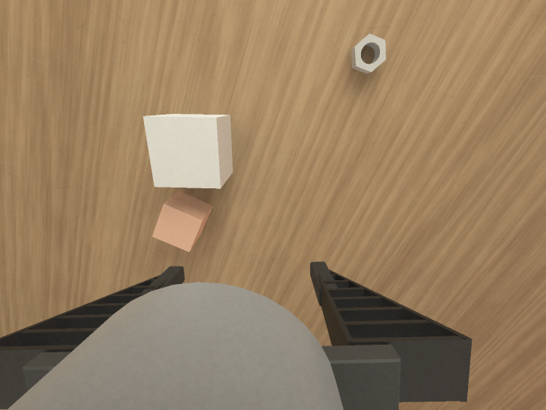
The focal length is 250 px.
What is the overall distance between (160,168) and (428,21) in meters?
0.198

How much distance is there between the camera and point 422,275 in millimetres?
237

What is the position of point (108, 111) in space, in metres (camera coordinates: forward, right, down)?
(0.193, -0.124, -0.071)

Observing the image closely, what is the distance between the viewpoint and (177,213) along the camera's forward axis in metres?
0.189

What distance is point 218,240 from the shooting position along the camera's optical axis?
231 mm

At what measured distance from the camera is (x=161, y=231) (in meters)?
0.195

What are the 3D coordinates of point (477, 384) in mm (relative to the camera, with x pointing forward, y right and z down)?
(287, 230, 202)

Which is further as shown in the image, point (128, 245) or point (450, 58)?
point (128, 245)

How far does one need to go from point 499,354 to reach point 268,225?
284 millimetres

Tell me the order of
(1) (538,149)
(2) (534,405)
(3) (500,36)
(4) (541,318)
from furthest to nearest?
(2) (534,405) → (4) (541,318) → (1) (538,149) → (3) (500,36)

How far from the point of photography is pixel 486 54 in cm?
17.2

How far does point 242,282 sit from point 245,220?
6.6 centimetres

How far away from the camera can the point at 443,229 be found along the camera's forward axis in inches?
8.64

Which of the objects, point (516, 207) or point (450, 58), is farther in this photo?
point (516, 207)

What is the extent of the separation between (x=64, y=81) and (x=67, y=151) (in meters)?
0.052

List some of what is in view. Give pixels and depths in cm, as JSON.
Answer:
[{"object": "cube", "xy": [189, 149], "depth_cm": 15.8}, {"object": "nut", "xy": [378, 51], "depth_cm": 16.7}]

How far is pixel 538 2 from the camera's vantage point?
0.161 metres

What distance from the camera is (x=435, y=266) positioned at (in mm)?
233
